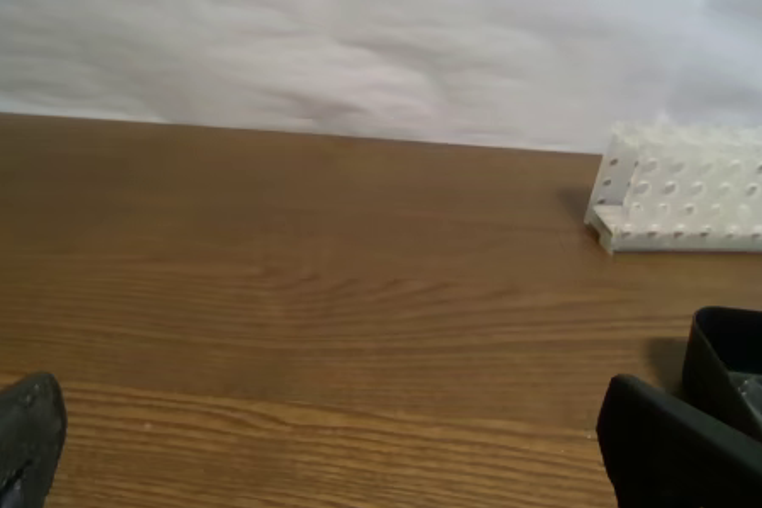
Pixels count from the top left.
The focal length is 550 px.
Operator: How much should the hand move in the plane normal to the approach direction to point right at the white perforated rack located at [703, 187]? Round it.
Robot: Shift 0.27 metres right and 0.10 metres down.
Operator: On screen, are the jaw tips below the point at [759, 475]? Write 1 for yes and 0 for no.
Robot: 0.
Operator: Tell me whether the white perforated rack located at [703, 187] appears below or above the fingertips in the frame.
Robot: The white perforated rack located at [703, 187] appears above the fingertips in the frame.
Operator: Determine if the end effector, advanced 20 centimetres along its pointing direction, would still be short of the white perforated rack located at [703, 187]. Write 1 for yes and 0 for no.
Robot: 1
